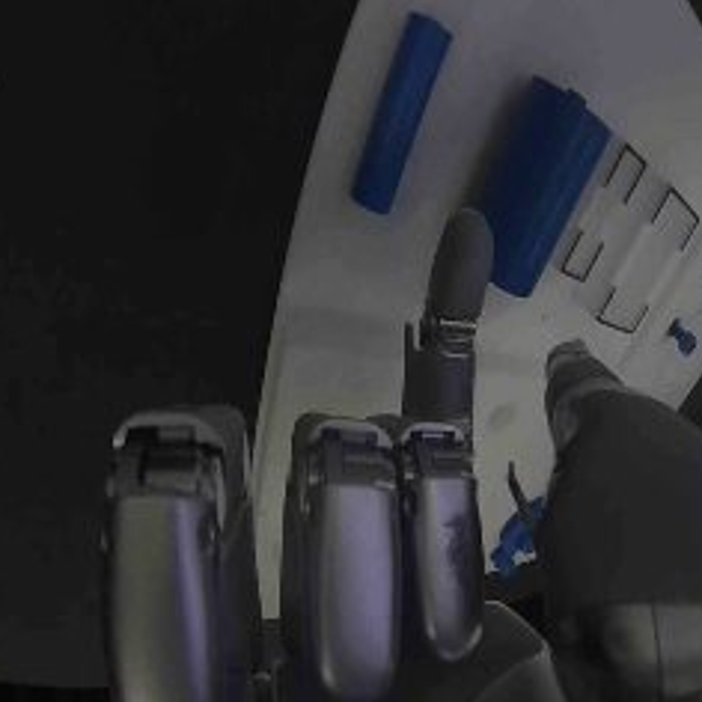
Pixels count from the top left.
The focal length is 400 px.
The spot at x=414, y=281 appears at a camera distance of 16 centimeters.
The camera sees the spot at x=620, y=81 at a depth of 13 centimeters.
Between the spot at x=447, y=162 and the spot at x=554, y=275, the one more in the foreground is the spot at x=447, y=162.
The distance from the camera to the cylinder at x=533, y=179 is 12 centimeters.
The vector from the spot at x=682, y=84 to the cylinder at x=533, y=179 has a length of 11 centimeters.
